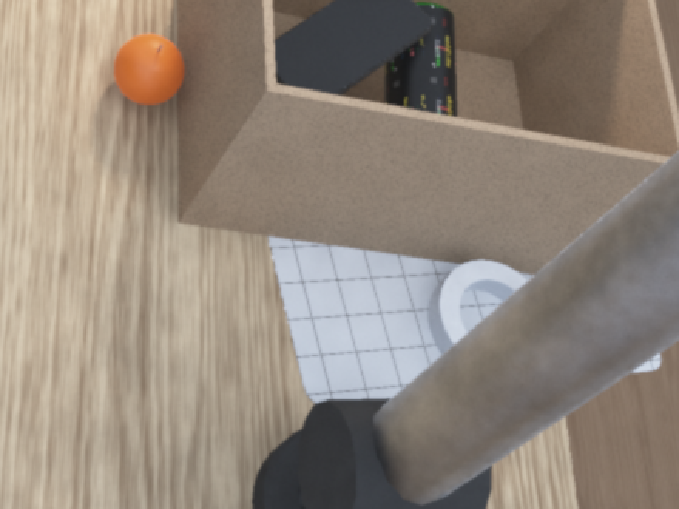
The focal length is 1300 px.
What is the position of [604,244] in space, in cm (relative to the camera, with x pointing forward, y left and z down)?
(69.3, -13.9, -0.5)

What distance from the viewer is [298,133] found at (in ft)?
3.346

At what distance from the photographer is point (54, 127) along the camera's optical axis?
113.4 cm

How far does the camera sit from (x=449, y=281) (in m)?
1.204

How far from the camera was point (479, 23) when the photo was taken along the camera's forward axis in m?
1.330

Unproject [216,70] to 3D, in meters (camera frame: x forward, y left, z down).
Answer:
(1.092, 0.104, -0.156)

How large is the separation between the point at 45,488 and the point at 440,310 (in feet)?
1.292

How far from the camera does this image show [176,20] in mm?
1240

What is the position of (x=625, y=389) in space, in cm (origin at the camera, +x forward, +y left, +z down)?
(243.1, -52.3, 24.7)

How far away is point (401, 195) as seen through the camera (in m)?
1.120

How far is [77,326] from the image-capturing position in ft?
3.480

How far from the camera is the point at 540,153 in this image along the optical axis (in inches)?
42.18

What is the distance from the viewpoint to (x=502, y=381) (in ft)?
2.579
